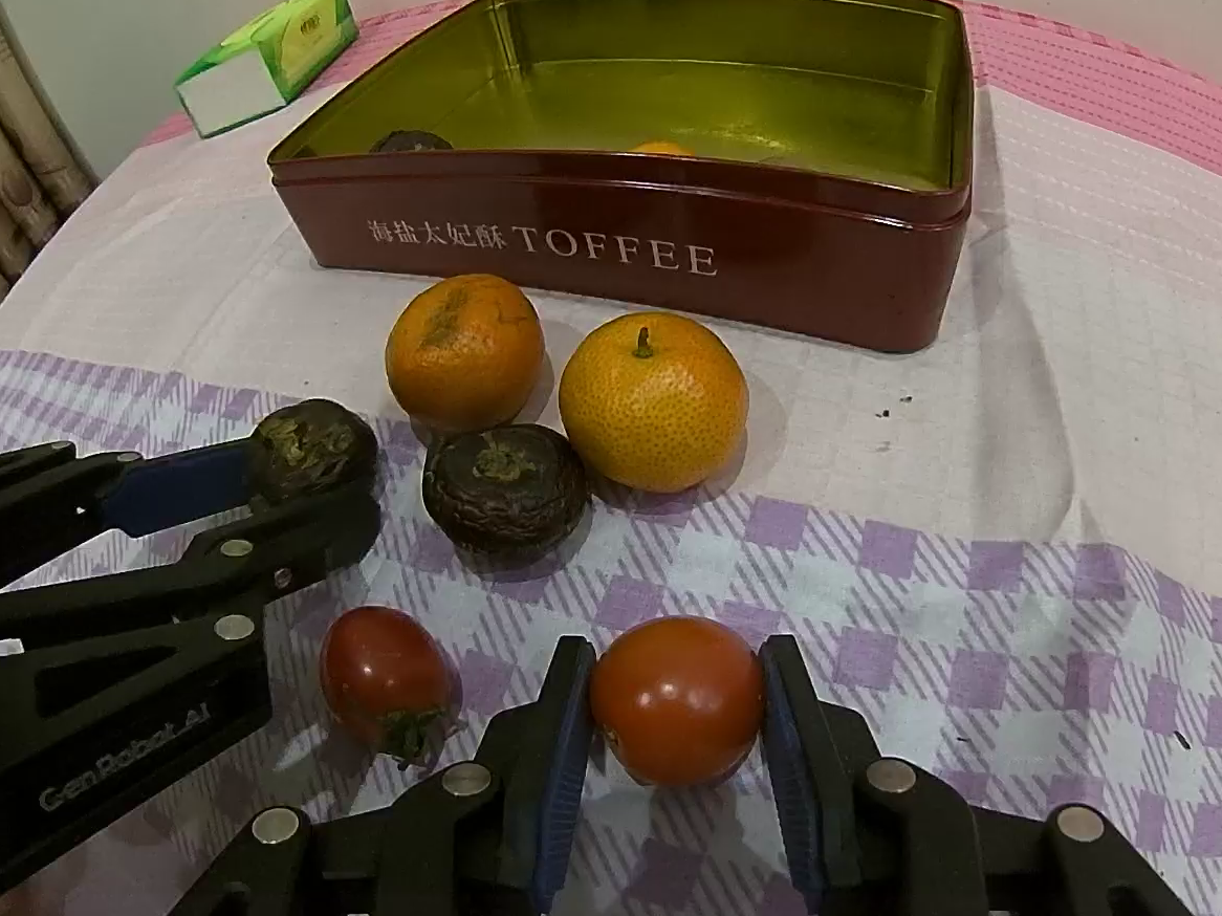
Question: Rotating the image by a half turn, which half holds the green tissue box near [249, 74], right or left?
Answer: right

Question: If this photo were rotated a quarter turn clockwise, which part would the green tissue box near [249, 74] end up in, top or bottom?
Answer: top

